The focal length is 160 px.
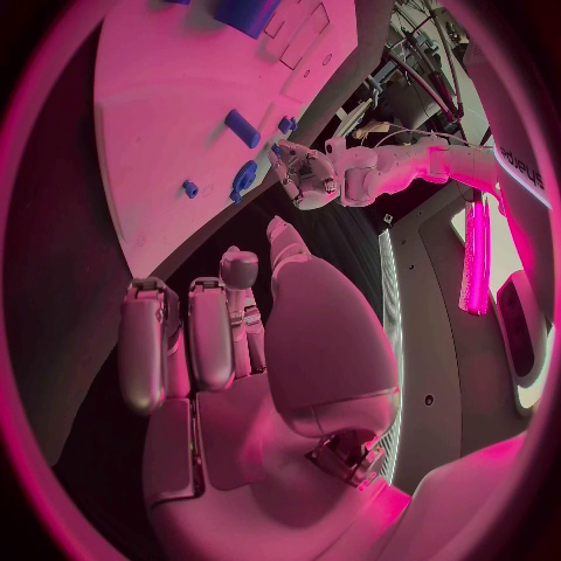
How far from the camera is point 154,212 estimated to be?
5.19 inches

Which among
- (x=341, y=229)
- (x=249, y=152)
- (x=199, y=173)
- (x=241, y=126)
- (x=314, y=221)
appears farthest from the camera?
(x=341, y=229)

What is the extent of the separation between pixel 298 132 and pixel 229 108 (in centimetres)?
38.0

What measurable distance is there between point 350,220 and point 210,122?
2096 mm

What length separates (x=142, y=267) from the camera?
0.167 meters

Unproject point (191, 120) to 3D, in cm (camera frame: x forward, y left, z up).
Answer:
(9.6, 7.3, 10.9)

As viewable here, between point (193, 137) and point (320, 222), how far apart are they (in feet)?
4.589

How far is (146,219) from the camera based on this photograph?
126 millimetres

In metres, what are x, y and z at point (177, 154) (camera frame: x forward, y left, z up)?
(0.110, 0.091, 0.092)

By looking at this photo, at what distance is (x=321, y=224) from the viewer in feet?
4.545

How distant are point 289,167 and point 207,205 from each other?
0.561 feet

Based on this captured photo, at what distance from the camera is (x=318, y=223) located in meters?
1.356

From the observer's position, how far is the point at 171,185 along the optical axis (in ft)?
0.427

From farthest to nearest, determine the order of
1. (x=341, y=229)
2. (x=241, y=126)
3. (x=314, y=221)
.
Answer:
(x=341, y=229), (x=314, y=221), (x=241, y=126)

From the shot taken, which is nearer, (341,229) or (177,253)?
(177,253)

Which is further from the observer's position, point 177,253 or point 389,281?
point 389,281

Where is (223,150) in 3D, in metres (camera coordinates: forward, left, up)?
(0.170, 0.067, 0.134)

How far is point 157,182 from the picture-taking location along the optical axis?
4.33 inches

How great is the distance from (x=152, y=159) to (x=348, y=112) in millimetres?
1854

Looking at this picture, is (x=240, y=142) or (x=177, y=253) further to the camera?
(x=177, y=253)

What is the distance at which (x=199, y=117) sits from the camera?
100mm

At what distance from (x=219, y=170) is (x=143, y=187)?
0.121 m

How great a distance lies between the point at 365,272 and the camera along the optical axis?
68.18 inches
